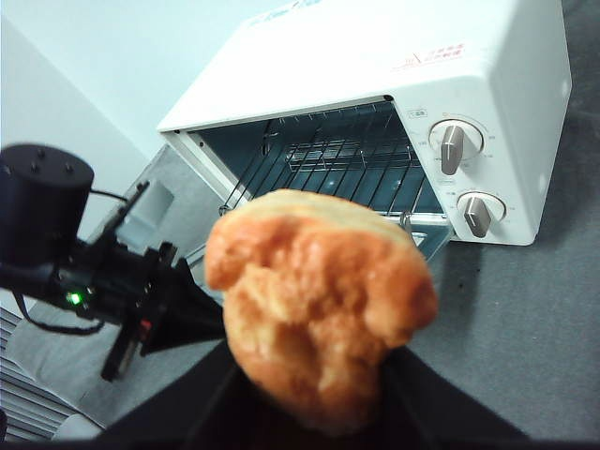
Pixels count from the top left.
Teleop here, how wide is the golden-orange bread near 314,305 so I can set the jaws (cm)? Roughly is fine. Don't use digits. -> Four centimetres.
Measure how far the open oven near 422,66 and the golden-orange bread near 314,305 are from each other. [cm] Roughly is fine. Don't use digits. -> Twenty-four centimetres.
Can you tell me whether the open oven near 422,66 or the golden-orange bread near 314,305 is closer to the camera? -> The golden-orange bread.
